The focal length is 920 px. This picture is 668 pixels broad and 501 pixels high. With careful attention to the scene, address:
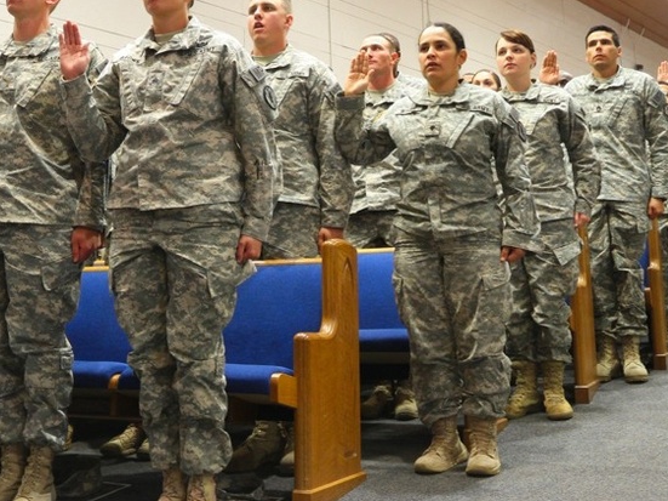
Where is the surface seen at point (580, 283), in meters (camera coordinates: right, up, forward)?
(1.00, -0.13, 3.91)

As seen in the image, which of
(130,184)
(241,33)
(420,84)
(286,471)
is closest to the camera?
(130,184)

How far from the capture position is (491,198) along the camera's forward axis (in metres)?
2.95

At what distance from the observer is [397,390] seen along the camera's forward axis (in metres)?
3.88

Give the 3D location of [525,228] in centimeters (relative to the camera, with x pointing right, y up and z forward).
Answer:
(58, 7, 290)

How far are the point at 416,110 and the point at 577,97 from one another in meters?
1.79

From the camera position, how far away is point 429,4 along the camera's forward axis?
8.92m

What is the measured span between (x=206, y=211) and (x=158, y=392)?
18.4 inches

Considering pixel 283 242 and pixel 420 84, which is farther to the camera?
pixel 420 84

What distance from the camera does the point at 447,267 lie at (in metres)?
2.87

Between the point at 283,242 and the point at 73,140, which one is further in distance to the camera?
the point at 283,242

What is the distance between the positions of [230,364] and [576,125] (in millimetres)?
1885

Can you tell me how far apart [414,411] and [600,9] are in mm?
9670

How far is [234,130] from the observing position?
7.71ft

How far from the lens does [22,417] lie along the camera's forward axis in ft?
7.90

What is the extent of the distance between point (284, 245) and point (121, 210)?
3.09ft

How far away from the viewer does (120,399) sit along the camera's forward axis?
272 centimetres

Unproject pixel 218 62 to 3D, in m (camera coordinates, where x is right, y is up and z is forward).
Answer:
(-0.29, 0.48, 2.32)

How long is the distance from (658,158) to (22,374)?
323 centimetres

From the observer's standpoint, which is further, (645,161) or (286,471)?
(645,161)

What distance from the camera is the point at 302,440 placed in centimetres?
240

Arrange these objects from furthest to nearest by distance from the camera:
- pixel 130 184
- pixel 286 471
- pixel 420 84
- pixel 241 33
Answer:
pixel 241 33
pixel 420 84
pixel 286 471
pixel 130 184

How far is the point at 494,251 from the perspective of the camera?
9.44 ft
